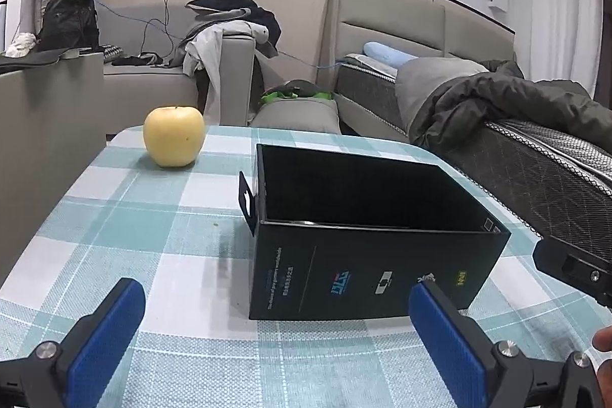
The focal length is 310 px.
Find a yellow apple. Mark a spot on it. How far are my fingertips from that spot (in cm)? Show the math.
Where the fingertips would meet: pixel (274, 278), depth ≈ 13.1 cm
Yellow apple: pixel (173, 131), depth ≈ 32.2 cm
Ahead = object depth − fingertip depth = 32.2 − 13.1 = 19.1 cm
Right of the fingertips ≈ -11.1 cm
Down from the fingertips ≈ -10.7 cm
Straight-line distance = √(ahead² + right² + down²) = √(19.1² + (-11.1)² + (-10.7)²) = 24.5 cm
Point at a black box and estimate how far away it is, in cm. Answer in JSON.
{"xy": [346, 231], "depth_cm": 15.4}
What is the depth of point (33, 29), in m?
1.169
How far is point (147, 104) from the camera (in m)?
1.231
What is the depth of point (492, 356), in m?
0.059
